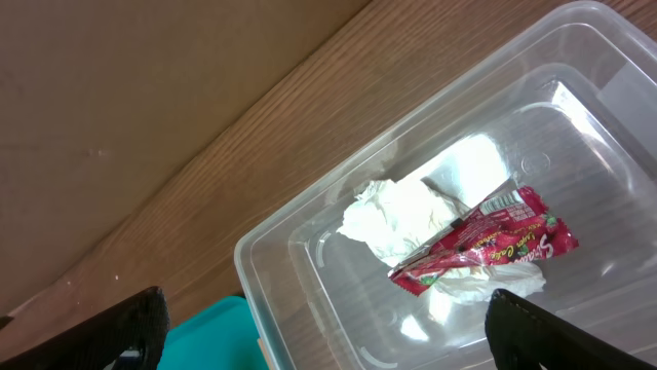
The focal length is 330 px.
Operator: Is the red wrapper leftward or rightward of the gripper? Tell me briefly.
Robot: Right, that's it.
Operator: In the approach direction, what's the distance between the fingertips and the red wrapper? Tell me briefly.
Robot: 0.139 m ahead.
